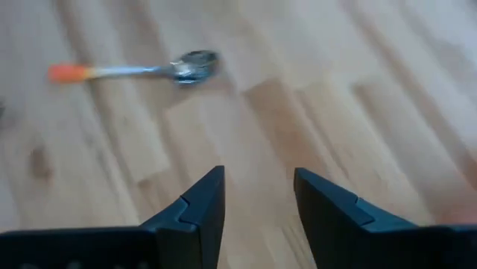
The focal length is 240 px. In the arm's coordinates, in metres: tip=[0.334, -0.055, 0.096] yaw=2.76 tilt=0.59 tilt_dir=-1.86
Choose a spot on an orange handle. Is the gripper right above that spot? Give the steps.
Orange handle: pixel (65, 73)
Going straight down, the gripper lands at: (262, 184)
Error right in the image ~ -0.191 m
Error up in the image ~ 0.105 m
Image right, in the arm's axes = (cos(yaw), sin(yaw)) = (cos(2.76), sin(2.76)) = (-0.928, 0.372)
Image up, in the arm's axes = (-sin(yaw), cos(yaw)) = (-0.372, -0.928)
Move = error right * image right + error up * image up = -0.191 * (-0.928, 0.372) + 0.105 * (-0.372, -0.928) = (0.138, -0.168) m
Goal = tip + move = (0.334, -0.055) + (0.138, -0.168) = (0.472, -0.223) m
Length of the move = sqrt(0.138**2 + (-0.168)**2) = 0.217 m
Lined up (within 0.02 m)? 0.217 >= 0.02, so no
